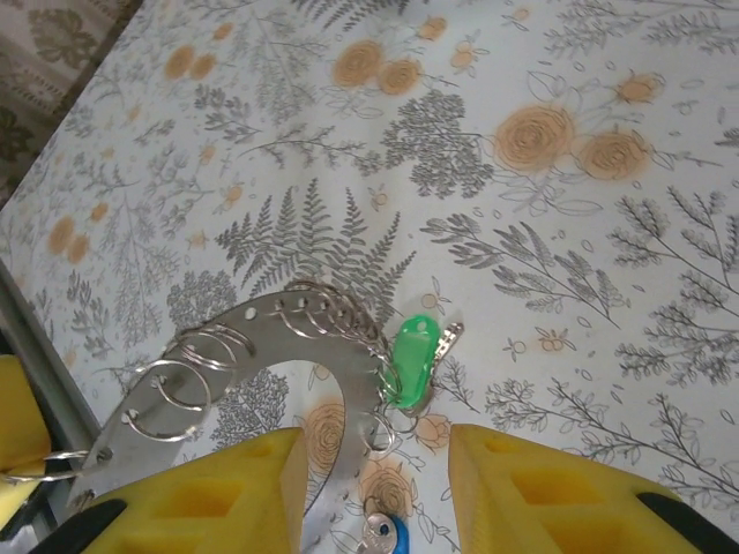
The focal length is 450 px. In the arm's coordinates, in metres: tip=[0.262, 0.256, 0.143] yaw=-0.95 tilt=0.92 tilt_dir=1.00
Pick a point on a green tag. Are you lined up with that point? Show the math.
Green tag: pixel (417, 341)
Spot straight below the gripper: (503, 455)
Gap right in the image ≈ -0.034 m
Gap up in the image ≈ 0.054 m
Image right, in the arm's axes = (cos(yaw), sin(yaw)) = (cos(-0.95), sin(-0.95)) = (0.582, -0.813)
Image up, in the arm's axes = (-sin(yaw), cos(yaw)) = (0.813, 0.582)
Move = gap right × image right + gap up × image up = -0.034 × (0.582, -0.813) + 0.054 × (0.813, 0.582) = (0.024, 0.059) m
New position = tip + move = (0.262, 0.256) + (0.024, 0.059) = (0.286, 0.315) m
Length of the move = √(0.024² + 0.059²) = 0.064 m
Lined up (within 0.02 m)? 0.064 ≥ 0.02, so no
